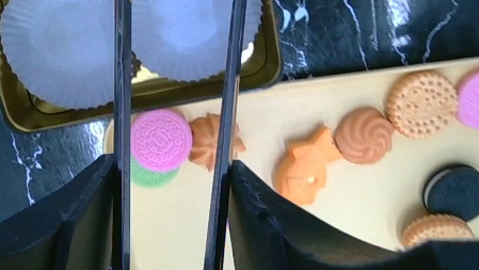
[request] Would shifting the gripper slightly leftward, as seen by the camera, bring it nearer to the dotted tan cookie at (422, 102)?
[reply] no
[request] Annotating this image, I draw a line starting at the gripper and ending at the dotted tan cookie. Does it head right or left?
[reply] right
